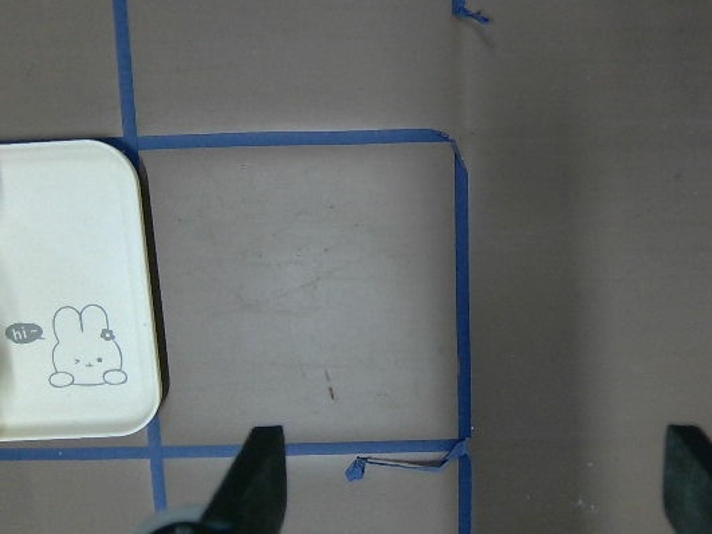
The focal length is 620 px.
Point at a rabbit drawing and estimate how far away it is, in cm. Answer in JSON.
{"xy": [82, 346], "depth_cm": 47.0}
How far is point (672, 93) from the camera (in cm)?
45.0
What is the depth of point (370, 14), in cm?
44.1
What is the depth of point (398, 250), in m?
0.463
